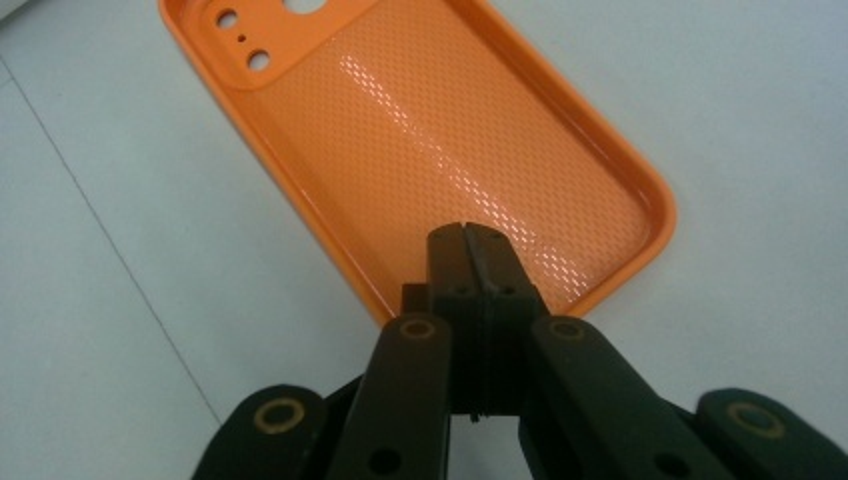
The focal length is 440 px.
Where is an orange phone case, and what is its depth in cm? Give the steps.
Location: (421, 129)
Endpoints: (298, 210), (526, 44)
Size in the image = sqrt((526 - 298)^2 + (210 - 44)^2) = 282 px
Physical size ≈ 7.9 cm
Depth = focal length * physical size / size in the image = 440 * 7.9 / 282 = 12.3 cm
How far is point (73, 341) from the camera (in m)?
0.126
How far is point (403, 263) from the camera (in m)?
0.117
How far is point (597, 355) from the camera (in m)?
0.063
